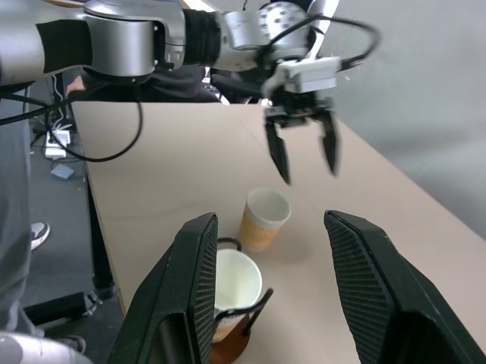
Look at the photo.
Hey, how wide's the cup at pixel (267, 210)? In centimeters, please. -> 5.7
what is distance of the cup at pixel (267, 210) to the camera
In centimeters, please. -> 45.4
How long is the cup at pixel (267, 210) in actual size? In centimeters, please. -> 9.4
